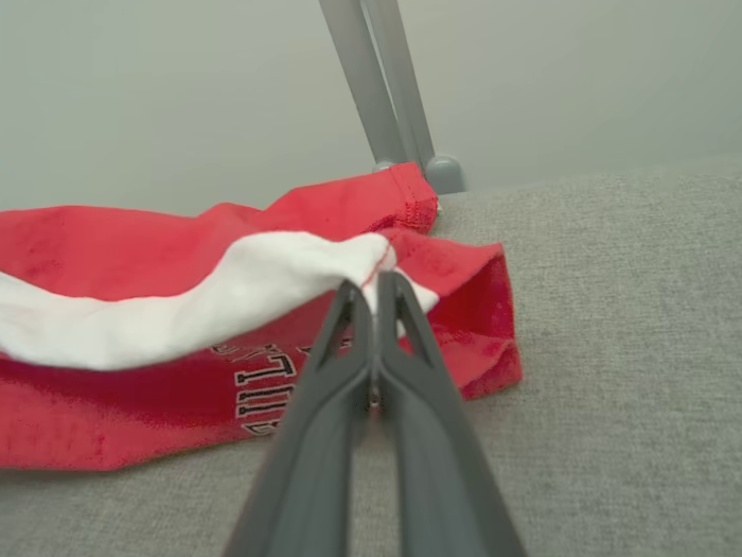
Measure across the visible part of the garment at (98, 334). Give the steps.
Actual span ≈ 10.4 cm
Endpoints: (84, 207), (113, 468)
Span in pixels = √((113 − 84)² + (468 − 207)²) = 263 px
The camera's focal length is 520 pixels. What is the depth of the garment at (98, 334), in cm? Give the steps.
Depth = focal length × actual span / span in pixels = 520 × 10.4 / 263 = 20.6 cm
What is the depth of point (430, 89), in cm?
54.7
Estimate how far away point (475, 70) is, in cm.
52.1
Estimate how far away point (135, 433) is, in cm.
19.6
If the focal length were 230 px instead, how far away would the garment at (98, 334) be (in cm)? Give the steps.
Depth = focal length × actual span / span in pixels = 230 × 10.4 / 263 = 9.1 cm
